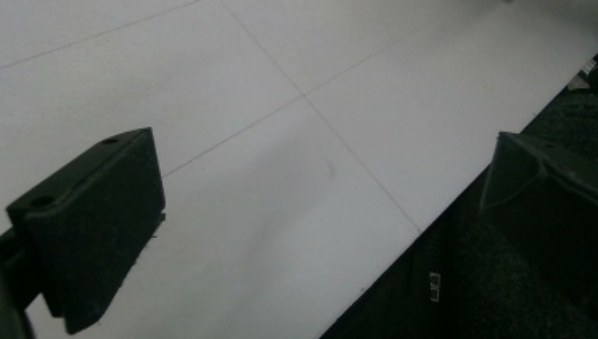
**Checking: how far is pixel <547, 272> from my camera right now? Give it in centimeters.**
7.3 cm

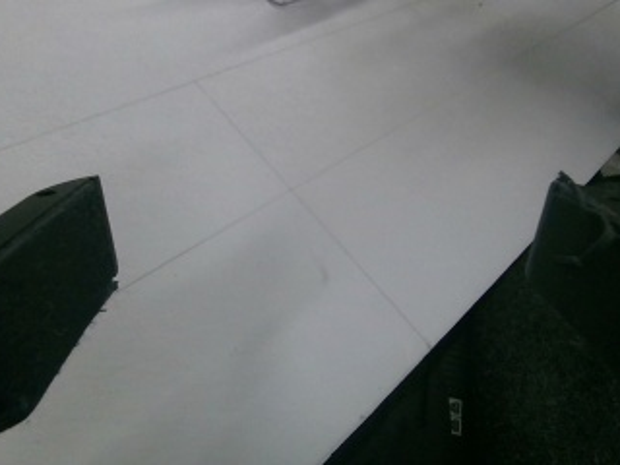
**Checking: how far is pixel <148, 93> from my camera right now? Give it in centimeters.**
23.2 cm

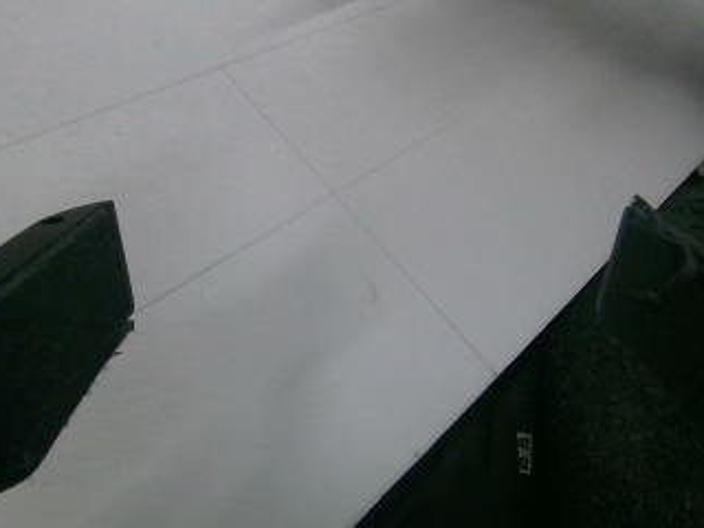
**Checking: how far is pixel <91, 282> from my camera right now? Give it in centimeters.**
7.4 cm

